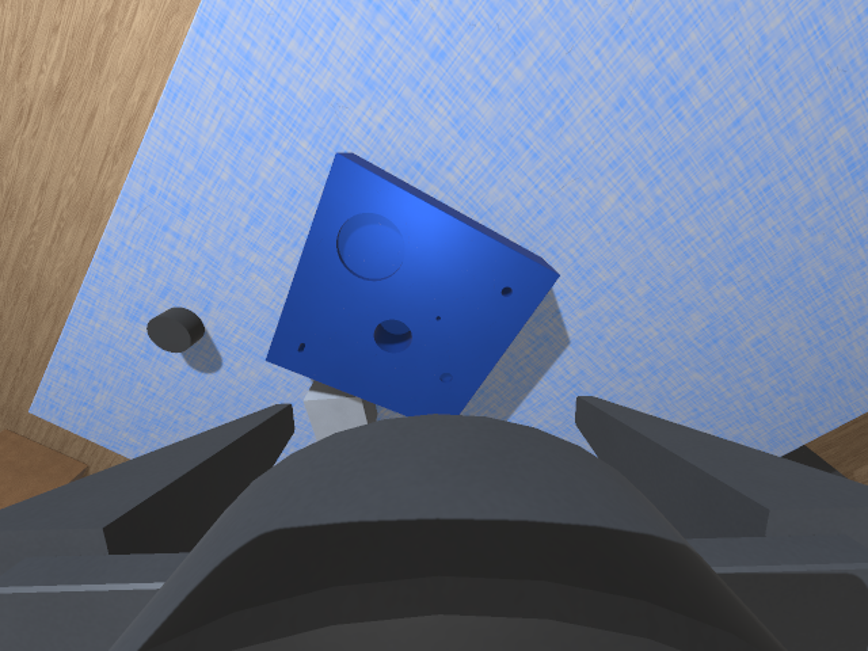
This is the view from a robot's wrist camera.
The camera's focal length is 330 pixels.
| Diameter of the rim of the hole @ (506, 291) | 9 mm |
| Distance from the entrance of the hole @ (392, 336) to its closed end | 35 mm |
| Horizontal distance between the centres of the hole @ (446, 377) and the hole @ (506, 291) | 100 mm |
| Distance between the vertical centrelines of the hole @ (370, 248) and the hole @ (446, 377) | 137 mm |
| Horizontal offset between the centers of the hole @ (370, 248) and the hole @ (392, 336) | 80 mm |
